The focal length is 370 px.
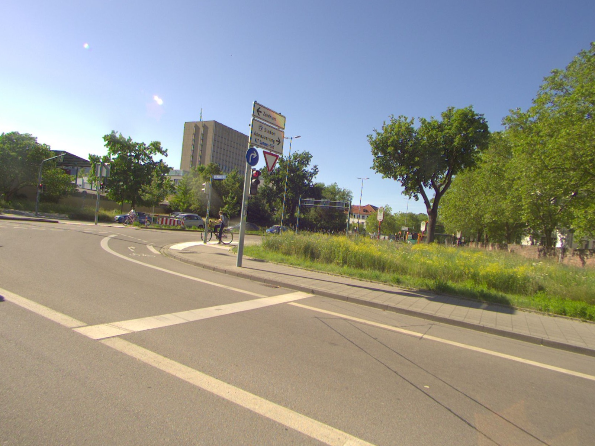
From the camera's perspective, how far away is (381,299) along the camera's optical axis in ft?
31.2

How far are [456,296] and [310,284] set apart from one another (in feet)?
13.9

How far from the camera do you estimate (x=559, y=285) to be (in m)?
11.1

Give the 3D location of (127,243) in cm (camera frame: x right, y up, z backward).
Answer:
(-748, -88, -1577)

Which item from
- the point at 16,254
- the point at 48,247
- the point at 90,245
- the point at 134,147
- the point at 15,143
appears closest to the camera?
the point at 16,254

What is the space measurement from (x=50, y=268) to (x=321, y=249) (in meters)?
9.52

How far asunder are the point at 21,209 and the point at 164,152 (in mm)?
20612

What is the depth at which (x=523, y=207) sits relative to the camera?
4111cm

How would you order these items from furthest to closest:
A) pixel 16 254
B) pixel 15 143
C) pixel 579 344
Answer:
pixel 15 143 → pixel 16 254 → pixel 579 344

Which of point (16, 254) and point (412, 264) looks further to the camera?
point (412, 264)

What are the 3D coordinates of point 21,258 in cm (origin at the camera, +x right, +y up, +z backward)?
(-697, -87, -894)

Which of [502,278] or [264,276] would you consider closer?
[264,276]

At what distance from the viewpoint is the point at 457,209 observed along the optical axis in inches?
2073

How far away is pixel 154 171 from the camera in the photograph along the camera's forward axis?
52.5m

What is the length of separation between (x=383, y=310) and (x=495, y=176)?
36.3 meters

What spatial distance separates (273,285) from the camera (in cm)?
1024

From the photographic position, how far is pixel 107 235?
57.2ft

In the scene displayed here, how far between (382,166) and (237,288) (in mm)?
20000

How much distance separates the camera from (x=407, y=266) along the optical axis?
1351cm

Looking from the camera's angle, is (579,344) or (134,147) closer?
(579,344)

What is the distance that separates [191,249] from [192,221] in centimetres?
2124

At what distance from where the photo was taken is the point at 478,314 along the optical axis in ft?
29.3

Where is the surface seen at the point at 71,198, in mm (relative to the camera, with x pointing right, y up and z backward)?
(-34775, 3602, -54994)
